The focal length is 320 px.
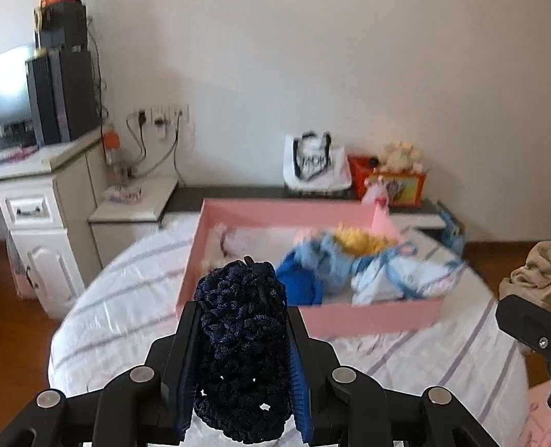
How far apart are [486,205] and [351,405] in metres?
1.936

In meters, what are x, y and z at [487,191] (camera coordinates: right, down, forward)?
(1.193, -0.193, 1.539)

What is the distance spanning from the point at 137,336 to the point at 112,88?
1.210 m

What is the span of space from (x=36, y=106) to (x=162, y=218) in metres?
0.661

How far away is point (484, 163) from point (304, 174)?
3.287 feet

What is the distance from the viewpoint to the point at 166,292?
392 millimetres

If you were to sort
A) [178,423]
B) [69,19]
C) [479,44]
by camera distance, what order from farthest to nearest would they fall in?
[479,44], [69,19], [178,423]

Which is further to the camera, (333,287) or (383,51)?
(383,51)

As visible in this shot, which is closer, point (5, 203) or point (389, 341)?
point (389, 341)

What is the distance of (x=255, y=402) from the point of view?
0.090m

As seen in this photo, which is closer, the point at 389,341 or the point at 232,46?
the point at 389,341

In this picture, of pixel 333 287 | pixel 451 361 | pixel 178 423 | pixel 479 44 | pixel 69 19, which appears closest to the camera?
pixel 178 423

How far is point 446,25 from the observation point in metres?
1.120

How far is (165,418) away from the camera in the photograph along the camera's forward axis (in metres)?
0.061

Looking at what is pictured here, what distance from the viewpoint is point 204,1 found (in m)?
1.036

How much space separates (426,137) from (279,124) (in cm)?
69.3

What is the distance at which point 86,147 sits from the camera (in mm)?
1079

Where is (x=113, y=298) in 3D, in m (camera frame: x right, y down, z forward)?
(-0.207, 0.096, 0.375)

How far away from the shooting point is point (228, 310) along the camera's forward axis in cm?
10.3

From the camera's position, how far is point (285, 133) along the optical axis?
4.385 ft

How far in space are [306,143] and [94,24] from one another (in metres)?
1.048

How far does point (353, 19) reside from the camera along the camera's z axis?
43.89 inches

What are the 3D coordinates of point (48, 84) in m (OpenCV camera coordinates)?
(-0.779, -0.511, 0.867)
